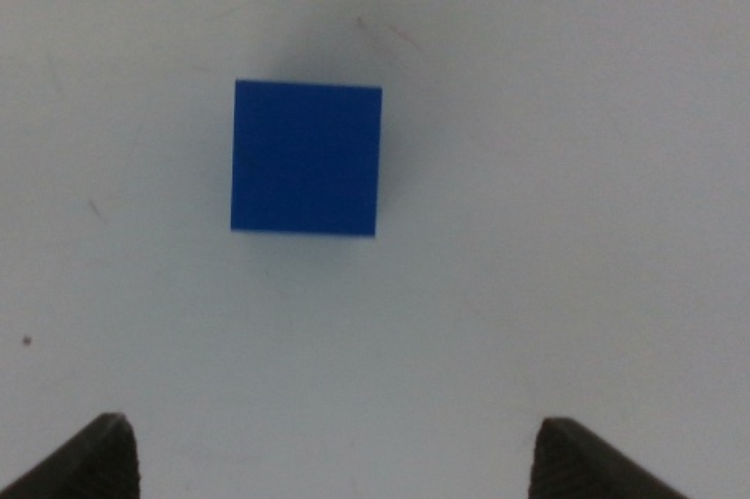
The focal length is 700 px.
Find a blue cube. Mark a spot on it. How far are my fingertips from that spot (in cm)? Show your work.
Where the fingertips would meet: at (330, 471), depth ≈ 11.9 cm
Blue cube: at (306, 147), depth ≈ 23.4 cm
Ahead = object depth − fingertip depth = 23.4 − 11.9 = 11.5 cm
Right of the fingertips ≈ -0.1 cm
Down from the fingertips ≈ -7.7 cm
Straight-line distance = √(ahead² + right² + down²) = √(11.5² + (-0.1)² + (-7.7)²) = 13.8 cm
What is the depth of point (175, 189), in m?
0.285
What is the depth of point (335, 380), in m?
0.289
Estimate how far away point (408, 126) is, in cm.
28.3
